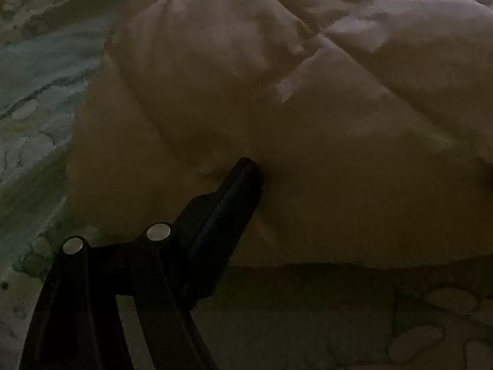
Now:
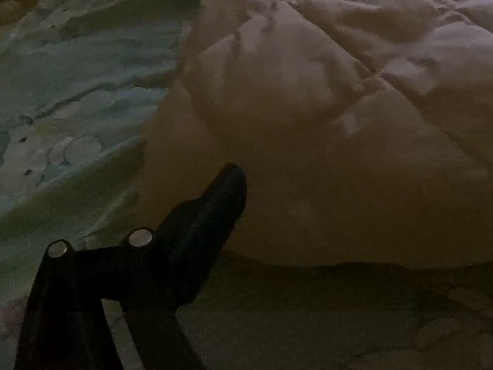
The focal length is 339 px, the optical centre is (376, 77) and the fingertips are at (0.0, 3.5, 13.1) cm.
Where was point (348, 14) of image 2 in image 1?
out of view
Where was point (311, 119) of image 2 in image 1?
[243, 82]
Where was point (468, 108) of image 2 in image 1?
[429, 67]
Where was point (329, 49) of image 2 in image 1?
[266, 5]
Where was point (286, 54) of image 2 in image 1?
[218, 11]
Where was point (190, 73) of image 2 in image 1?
[118, 43]
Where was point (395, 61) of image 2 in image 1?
[342, 20]
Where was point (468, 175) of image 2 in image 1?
[429, 148]
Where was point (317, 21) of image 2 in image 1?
out of view
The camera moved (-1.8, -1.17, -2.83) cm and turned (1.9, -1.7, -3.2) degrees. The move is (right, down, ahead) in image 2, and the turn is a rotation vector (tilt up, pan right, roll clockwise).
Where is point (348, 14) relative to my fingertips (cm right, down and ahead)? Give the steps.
In image 1: out of view, so can't triangulate
Depth ≈ 17.5 cm
Right of the camera = (x - centre x) × depth / focal length = (348 - 376) × 17.5 / 339 = -1.4 cm
Down from the camera = (y - centre y) × depth / focal length = (14 - 77) × 17.5 / 339 = -3.3 cm
Offset = (right, down, depth) - fingertips = (-1.4, -3.3, 17.5) - (0.0, 3.5, 13.1) = (-1.4, -6.8, 4.4) cm
Between the fingers? no
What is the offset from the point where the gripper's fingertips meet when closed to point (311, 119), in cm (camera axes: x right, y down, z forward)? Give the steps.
In image 1: (243, 82)
Lens distortion: too large to triangulate
Depth ≈ 13.4 cm
Right of the camera = (x - centre x) × depth / focal length = (311 - 376) × 13.4 / 339 = -2.6 cm
Down from the camera = (y - centre y) × depth / focal length = (119 - 77) × 13.4 / 339 = 1.7 cm
Offset = (right, down, depth) - fingertips = (-2.6, 1.7, 13.4) - (0.0, 3.5, 13.1) = (-2.6, -1.8, 0.3) cm
Between the fingers? maybe
